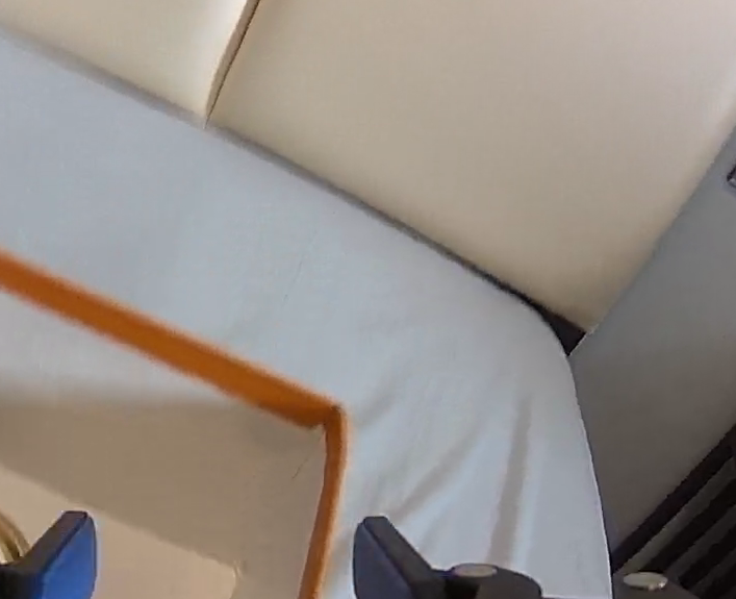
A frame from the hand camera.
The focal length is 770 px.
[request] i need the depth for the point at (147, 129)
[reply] Approx. 0.697 m.
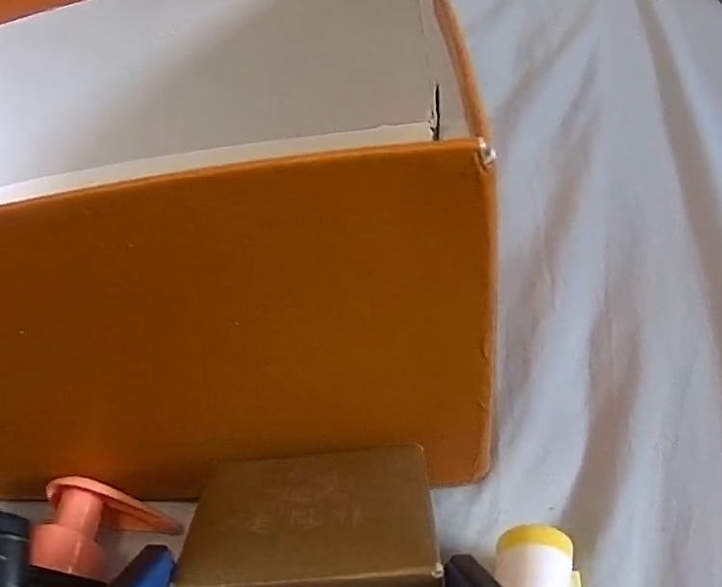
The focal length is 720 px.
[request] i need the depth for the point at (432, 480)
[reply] Approx. 0.211 m.
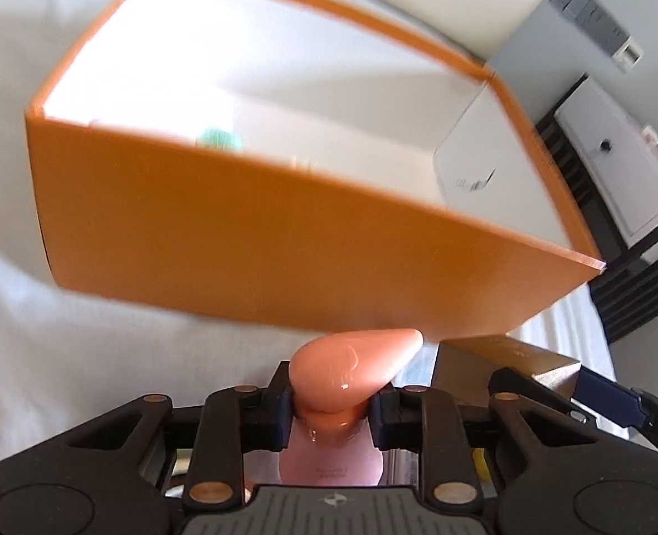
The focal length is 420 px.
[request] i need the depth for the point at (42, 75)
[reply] Approx. 0.252 m.
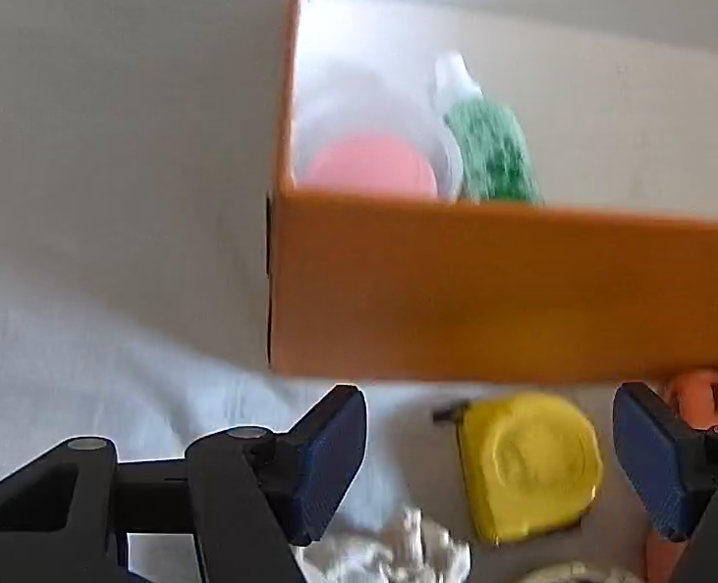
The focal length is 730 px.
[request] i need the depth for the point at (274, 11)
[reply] Approx. 0.353 m.
